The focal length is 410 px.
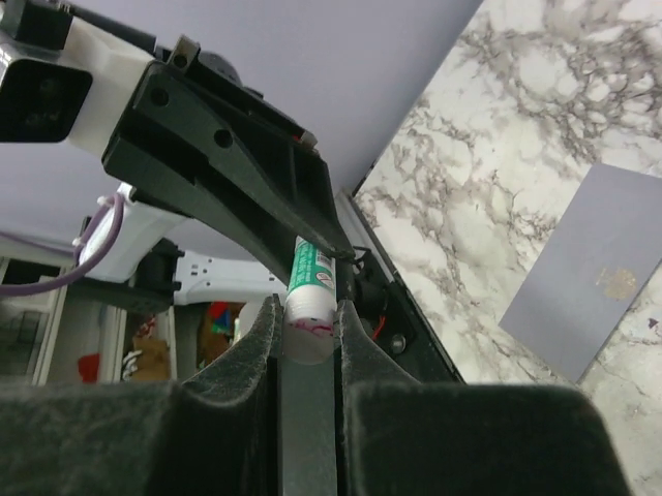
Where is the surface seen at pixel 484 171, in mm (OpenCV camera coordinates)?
(216, -115, 580)

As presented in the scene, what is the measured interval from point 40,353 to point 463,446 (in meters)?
2.48

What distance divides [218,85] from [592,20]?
51.5 cm

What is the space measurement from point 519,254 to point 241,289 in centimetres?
36.4

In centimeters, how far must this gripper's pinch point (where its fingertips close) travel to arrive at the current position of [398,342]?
51.0

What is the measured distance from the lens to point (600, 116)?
459 millimetres

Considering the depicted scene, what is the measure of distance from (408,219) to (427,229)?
5.4 centimetres

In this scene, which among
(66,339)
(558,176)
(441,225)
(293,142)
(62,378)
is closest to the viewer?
(293,142)

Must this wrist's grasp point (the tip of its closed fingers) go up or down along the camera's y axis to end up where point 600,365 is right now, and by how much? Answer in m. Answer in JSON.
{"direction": "down", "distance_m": 0.097}

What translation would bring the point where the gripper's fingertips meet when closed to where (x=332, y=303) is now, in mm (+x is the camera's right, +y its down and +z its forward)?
(5, -1, -6)

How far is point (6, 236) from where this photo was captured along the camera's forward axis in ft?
2.31

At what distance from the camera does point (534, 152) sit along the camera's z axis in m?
0.52

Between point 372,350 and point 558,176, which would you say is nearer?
point 372,350

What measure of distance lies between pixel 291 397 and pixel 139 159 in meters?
0.15

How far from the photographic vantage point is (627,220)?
41.4cm

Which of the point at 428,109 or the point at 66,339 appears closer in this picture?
the point at 428,109

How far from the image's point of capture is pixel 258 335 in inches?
4.09

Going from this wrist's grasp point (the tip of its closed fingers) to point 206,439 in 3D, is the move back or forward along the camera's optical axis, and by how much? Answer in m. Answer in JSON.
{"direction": "back", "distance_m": 0.103}

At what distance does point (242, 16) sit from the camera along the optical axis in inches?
23.92

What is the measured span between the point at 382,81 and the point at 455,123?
0.18m

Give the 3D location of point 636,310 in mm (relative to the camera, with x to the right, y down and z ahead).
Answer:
(295, 58, 391)

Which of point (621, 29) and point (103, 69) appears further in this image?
point (621, 29)

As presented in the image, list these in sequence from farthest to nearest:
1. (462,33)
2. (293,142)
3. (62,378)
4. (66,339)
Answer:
(66,339), (62,378), (462,33), (293,142)

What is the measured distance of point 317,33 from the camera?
654 mm

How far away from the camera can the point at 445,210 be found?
24.65 inches

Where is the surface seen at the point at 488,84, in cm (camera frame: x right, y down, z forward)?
(23.3, -25.2, 60.8)

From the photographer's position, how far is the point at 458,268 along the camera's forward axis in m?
0.58
